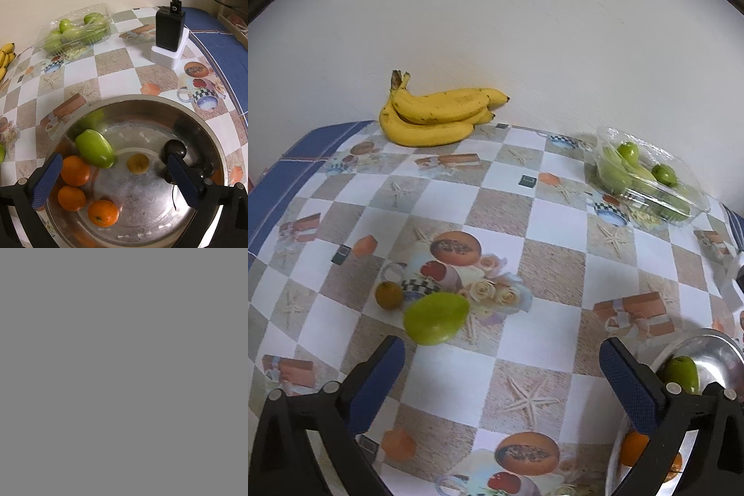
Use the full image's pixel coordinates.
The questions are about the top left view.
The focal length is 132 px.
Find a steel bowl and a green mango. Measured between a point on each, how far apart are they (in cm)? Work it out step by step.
Steel bowl: at (196, 119), depth: about 13.4 cm
Green mango: at (94, 148), depth: about 14.8 cm
Difference across the image: about 12.4 cm
Depth difference = 14.8 - 13.4 = 1.4 cm
Straight-line distance = sqrt(difference across the image^2 + depth difference^2) = sqrt(12.4^2 + 1.4^2) = 12.5 cm
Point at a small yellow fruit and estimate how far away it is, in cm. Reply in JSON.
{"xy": [137, 163], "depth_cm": 14.2}
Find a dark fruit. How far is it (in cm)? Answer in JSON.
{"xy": [175, 149], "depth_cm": 13.8}
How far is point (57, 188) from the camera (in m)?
0.150
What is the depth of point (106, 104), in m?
0.163
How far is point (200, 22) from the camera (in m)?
0.246
